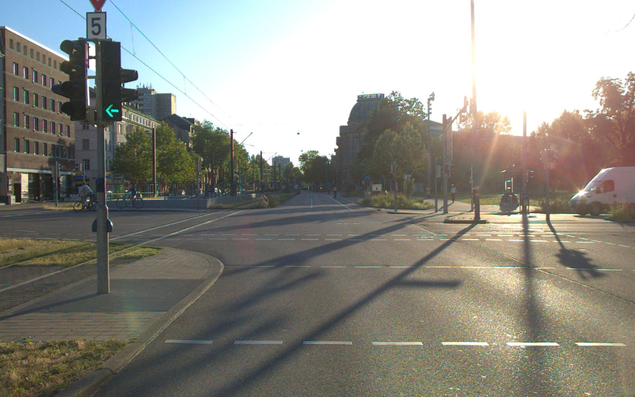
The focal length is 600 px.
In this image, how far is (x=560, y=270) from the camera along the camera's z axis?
11375mm

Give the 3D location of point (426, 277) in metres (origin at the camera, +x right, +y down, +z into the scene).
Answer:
(1.91, 1.31, 10.41)

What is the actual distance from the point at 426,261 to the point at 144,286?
5.98m

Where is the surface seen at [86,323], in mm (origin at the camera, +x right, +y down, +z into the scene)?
(-2607, 1340, 6808)

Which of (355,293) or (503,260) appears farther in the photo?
(503,260)

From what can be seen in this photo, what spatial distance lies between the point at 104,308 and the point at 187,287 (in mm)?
1820

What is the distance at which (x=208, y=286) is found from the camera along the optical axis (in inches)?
363

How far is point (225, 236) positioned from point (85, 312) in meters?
11.7

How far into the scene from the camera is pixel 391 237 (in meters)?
18.7

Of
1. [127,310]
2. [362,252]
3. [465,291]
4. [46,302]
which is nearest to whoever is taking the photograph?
[127,310]

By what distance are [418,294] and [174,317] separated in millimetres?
3593

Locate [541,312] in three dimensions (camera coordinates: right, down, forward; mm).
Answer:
(2825, 1368, 7440)

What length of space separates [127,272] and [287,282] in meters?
3.12

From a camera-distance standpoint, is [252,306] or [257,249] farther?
[257,249]

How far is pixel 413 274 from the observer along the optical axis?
1074 centimetres

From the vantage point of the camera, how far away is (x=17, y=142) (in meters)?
77.0

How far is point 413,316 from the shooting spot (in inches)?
285

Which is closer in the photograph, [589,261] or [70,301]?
[70,301]

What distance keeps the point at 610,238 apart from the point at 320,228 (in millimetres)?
10064

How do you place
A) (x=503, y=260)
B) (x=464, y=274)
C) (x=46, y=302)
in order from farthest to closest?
(x=503, y=260)
(x=464, y=274)
(x=46, y=302)

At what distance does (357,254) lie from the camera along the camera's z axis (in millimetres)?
13993

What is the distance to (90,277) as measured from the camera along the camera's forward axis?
10.5 m

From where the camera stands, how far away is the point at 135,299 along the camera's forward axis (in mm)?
8333
